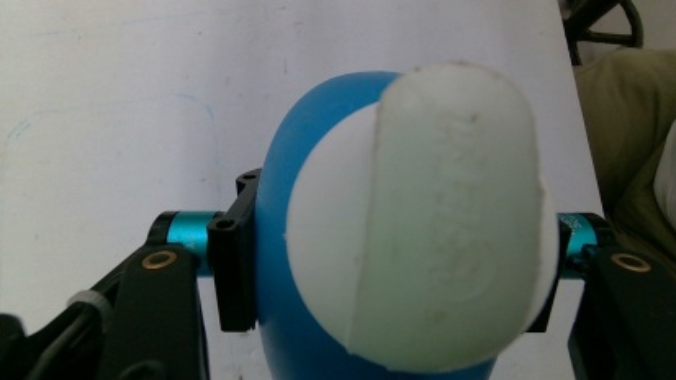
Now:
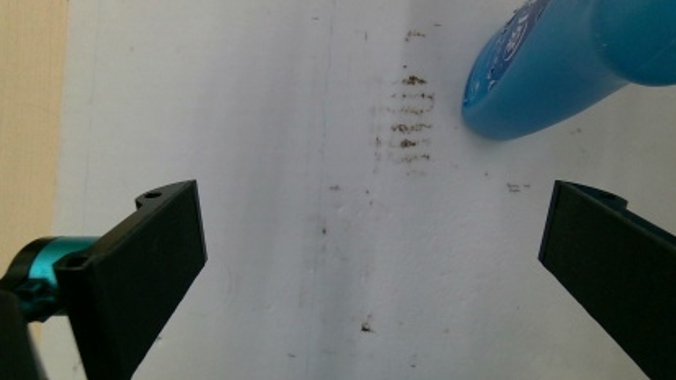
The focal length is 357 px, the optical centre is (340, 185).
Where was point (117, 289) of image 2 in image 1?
on the gripper
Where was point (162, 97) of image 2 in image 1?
[71, 277]
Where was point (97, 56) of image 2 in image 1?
[3, 250]
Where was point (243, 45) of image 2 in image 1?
[141, 215]
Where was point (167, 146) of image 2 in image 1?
hidden
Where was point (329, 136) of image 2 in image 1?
hidden
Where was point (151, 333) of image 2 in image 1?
on the gripper
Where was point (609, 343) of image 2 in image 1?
out of view
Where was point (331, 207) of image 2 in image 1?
[244, 353]
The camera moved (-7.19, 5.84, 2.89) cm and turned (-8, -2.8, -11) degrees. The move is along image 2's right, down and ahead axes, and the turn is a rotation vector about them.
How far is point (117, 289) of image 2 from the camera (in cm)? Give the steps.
Same point in image 1: it moves with the camera, so can't triangulate
Depth ≈ 6.2 cm
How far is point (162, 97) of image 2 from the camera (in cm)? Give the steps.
Same point in image 1: (71, 277)
Lens distortion: small
With the camera's turn undone = (71, 277) rotated by (8, 2.8, 11) degrees = (94, 175)
Disparity in y = 175 - 97 = 78 px
Pixels from centre = 175 - 185 = -10 px
Depth = (focal length · move down - pixels from centre · move ahead) / disparity = (357 · 5.84 - (-10) · 2.89) / 78 = (2084.88 - (-28.9)) / 78 = 2113.78 / 78 = 27.1 cm
